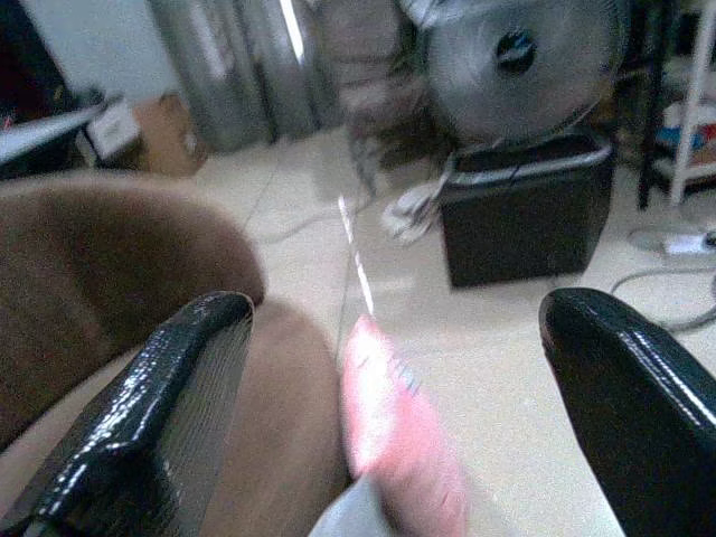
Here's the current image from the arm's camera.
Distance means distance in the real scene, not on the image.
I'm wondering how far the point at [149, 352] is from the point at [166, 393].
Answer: About 10 millimetres.
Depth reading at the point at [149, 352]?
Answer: Estimated at 71 millimetres.
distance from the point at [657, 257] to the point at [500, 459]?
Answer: Just about 709 millimetres.
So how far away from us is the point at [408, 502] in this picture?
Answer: Maybe 621 millimetres.
